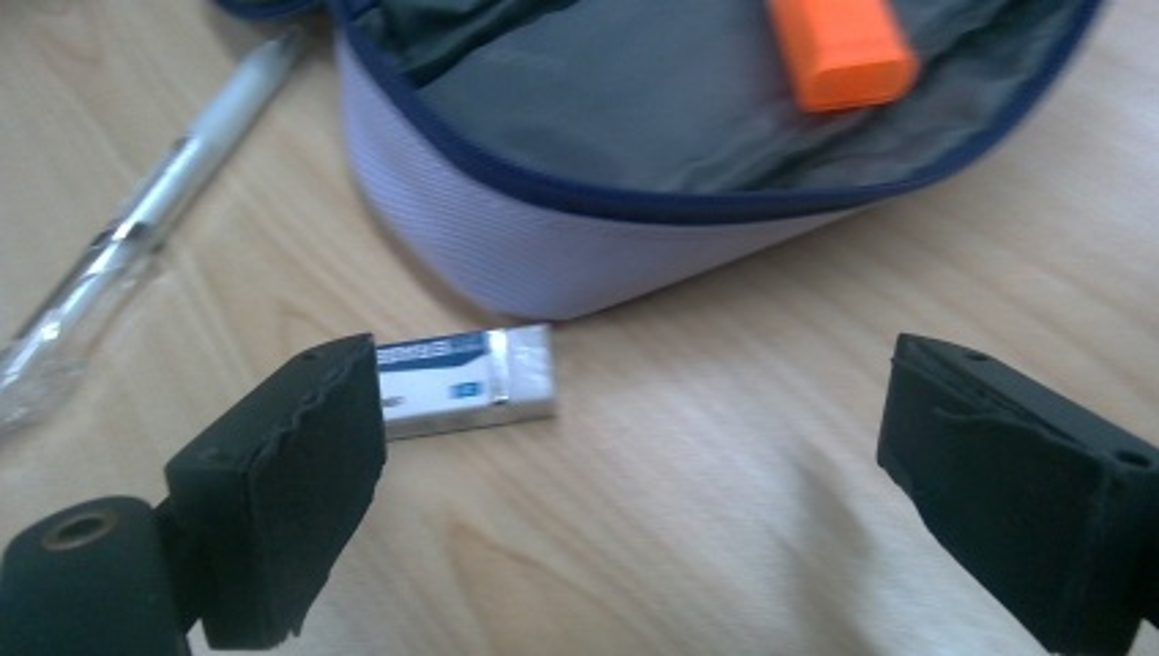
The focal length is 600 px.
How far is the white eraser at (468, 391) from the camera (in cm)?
12.6
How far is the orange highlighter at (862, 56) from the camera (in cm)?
13.5
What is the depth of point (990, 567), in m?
0.072
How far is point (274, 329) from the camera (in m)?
0.144
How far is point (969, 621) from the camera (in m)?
0.102
